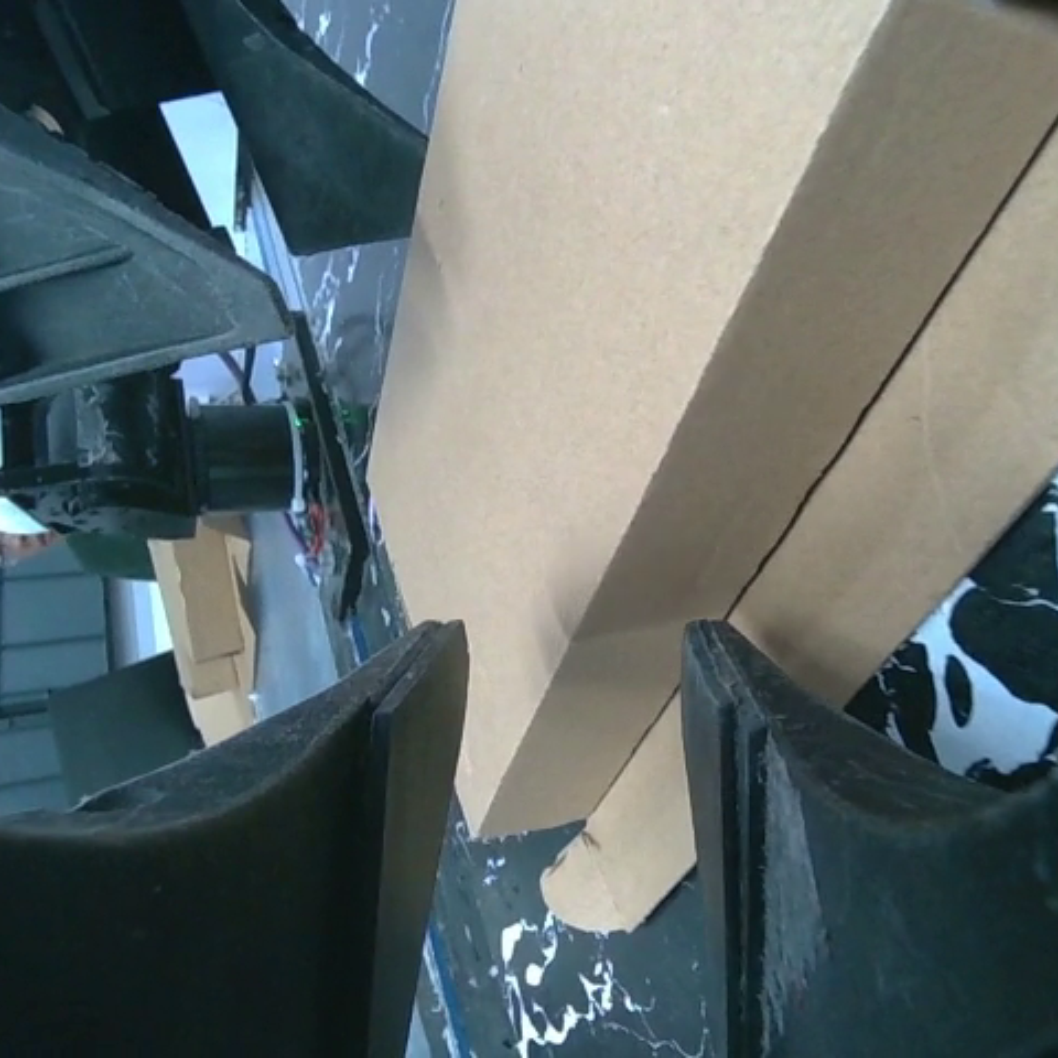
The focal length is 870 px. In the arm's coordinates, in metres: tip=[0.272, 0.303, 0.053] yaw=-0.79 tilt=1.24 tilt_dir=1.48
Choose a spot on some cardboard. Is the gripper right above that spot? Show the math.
Cardboard: at (695, 221)
Going straight down, the gripper lands at: (613, 630)
Offset right in the picture ≈ 0.034 m
Offset up in the picture ≈ 0.062 m
Picture right, in the arm's axes = (cos(yaw), sin(yaw)) = (cos(-0.79), sin(-0.79)) = (0.704, -0.710)
Picture up, in the arm's axes = (-sin(yaw), cos(yaw)) = (0.710, 0.704)
Move = offset right × picture right + offset up × picture up = 0.034 × (0.704, -0.710) + 0.062 × (0.710, 0.704) = (0.068, 0.020) m
New position = tip + move = (0.272, 0.303) + (0.068, 0.020) = (0.340, 0.323) m
Distance to move = √(0.068² + 0.020²) = 0.071 m
Lined up (within 0.02 m)? 0.071 ≥ 0.02, so no
